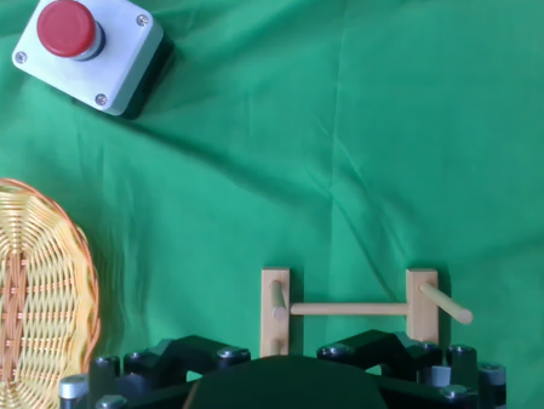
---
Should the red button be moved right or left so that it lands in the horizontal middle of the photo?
Right
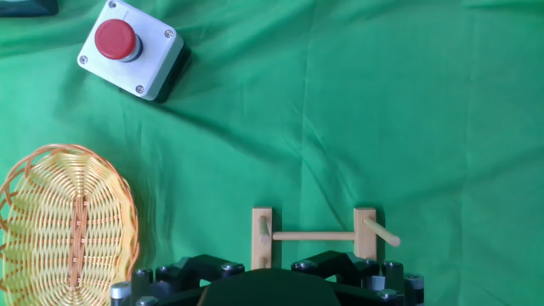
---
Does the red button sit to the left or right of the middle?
Left
